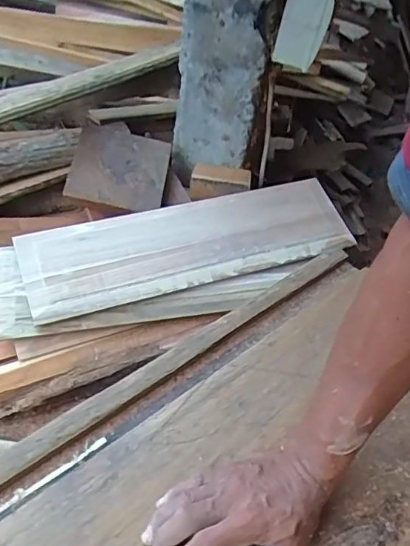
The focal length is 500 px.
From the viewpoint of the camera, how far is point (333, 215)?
98.1 cm

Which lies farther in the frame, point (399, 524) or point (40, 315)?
point (40, 315)

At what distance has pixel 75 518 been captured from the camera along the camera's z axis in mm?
440

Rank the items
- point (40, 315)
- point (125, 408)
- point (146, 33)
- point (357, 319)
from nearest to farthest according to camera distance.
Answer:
1. point (357, 319)
2. point (125, 408)
3. point (40, 315)
4. point (146, 33)

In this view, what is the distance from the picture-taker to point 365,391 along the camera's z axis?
0.420m

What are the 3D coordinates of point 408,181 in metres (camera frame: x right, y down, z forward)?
(0.145, -0.065, 0.371)

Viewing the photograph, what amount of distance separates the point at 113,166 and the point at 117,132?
0.121 meters

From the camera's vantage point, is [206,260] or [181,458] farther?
[206,260]

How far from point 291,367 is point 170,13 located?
1037 mm

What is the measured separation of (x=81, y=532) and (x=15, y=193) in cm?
71.4

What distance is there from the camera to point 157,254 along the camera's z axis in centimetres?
87.3

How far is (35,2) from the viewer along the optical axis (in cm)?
139.0

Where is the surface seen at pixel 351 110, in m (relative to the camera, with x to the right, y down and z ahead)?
(0.629, -0.696, 2.244)

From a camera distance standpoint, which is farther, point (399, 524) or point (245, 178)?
point (245, 178)

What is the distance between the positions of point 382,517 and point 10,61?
1.253 metres

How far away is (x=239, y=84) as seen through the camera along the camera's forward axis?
0.928m

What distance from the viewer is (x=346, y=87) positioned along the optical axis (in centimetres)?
134.7

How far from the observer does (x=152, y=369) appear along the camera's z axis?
21.87 inches

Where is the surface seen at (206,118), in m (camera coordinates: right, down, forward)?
(0.002, -0.303, 1.016)

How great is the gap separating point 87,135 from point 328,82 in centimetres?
64.5

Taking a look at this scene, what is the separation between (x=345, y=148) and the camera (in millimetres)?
1521

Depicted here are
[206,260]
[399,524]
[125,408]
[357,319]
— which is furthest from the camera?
[206,260]

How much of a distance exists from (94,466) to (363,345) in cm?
27.5
